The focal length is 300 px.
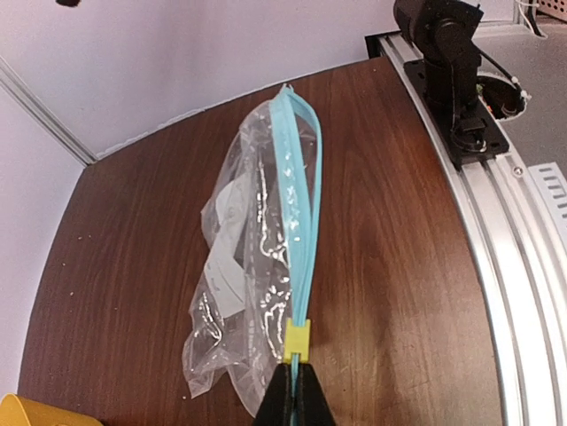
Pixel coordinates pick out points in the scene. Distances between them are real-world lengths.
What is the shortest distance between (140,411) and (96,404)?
3.32 inches

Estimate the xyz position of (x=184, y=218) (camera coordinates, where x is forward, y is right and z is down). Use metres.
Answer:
(0.364, -0.136, -0.004)

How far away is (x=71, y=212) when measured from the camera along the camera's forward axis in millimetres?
515

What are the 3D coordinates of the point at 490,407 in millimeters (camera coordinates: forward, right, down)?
(155, 146, 136)

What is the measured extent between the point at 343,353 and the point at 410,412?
0.072 m

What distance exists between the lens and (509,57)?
1.040ft

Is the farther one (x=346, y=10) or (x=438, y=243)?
(x=346, y=10)

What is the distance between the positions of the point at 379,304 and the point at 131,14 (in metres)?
0.572

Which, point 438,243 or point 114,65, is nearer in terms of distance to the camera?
point 438,243

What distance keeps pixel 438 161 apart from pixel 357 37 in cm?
30.7

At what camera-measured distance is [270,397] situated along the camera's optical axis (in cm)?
7.0

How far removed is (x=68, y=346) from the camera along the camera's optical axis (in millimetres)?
327

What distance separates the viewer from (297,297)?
10.2 centimetres

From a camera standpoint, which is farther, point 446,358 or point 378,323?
point 378,323

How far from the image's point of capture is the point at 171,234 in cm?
35.8

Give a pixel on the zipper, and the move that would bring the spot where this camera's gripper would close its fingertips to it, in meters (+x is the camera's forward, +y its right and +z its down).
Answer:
[298, 222], offset (0.027, 0.002, -0.053)

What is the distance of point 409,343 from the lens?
0.205 meters

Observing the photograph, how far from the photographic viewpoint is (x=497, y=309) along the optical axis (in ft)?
0.625
